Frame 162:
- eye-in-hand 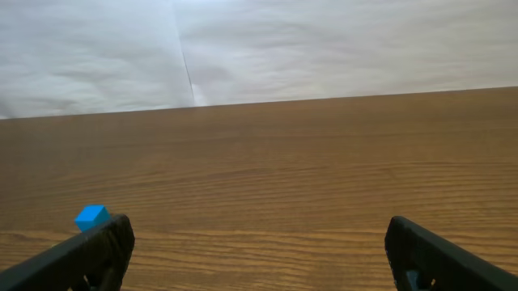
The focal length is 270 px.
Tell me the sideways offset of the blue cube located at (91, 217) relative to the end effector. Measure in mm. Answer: 212 millimeters to the left
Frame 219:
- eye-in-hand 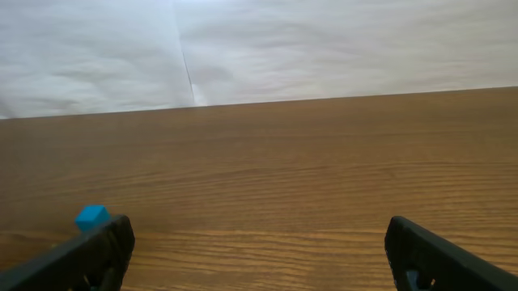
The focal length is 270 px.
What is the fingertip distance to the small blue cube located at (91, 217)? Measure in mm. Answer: 316 millimeters
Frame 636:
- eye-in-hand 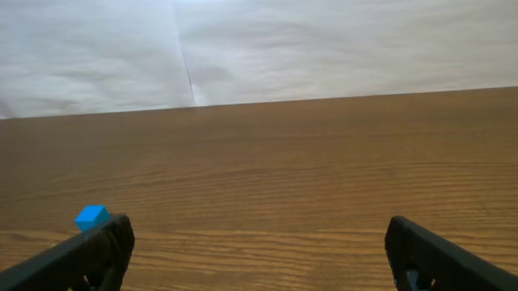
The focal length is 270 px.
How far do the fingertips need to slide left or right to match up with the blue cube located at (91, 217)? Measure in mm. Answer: 212 millimeters to the left
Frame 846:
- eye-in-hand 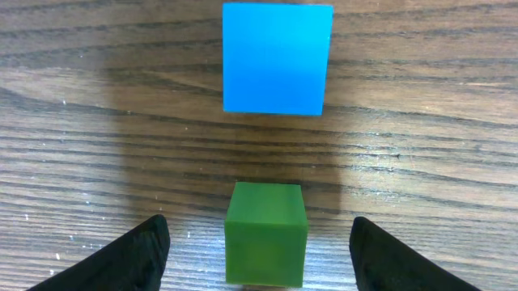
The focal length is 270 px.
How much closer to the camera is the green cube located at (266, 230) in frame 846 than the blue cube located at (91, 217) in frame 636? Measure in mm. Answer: 250 millimeters
